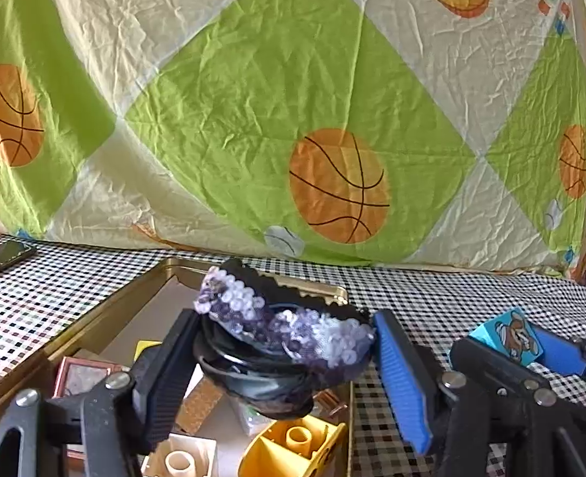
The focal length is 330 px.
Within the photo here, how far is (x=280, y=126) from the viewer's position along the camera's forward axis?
414mm

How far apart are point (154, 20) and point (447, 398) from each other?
18.84 inches

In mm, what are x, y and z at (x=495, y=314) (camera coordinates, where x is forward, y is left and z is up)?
(407, -294, -112)

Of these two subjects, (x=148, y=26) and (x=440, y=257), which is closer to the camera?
(x=148, y=26)

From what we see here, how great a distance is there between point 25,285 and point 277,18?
0.468 m

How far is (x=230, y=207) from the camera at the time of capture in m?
0.453

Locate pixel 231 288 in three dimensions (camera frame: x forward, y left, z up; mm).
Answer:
(122, 23, -19)

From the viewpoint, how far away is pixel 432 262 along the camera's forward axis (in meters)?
0.522

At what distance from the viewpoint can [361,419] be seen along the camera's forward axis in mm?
220

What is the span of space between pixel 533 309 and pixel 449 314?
178mm

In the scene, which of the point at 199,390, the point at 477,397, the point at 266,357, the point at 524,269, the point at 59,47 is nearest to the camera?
the point at 477,397

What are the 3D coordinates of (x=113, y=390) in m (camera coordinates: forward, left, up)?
(0.069, 0.046, -0.039)

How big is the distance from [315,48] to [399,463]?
457 mm

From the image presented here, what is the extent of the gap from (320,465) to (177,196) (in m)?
0.391

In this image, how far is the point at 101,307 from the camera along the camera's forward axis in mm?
230

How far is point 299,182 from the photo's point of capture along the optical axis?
0.439m

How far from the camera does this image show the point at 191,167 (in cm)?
42.4

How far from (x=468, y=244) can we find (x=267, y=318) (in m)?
0.513

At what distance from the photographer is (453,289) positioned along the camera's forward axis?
47.6 centimetres

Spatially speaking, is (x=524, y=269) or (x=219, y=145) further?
(x=524, y=269)

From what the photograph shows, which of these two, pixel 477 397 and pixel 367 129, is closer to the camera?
pixel 477 397

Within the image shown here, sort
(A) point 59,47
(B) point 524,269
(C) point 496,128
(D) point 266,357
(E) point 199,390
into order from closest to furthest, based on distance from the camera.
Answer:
1. (D) point 266,357
2. (E) point 199,390
3. (A) point 59,47
4. (C) point 496,128
5. (B) point 524,269

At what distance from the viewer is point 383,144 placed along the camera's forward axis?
441mm
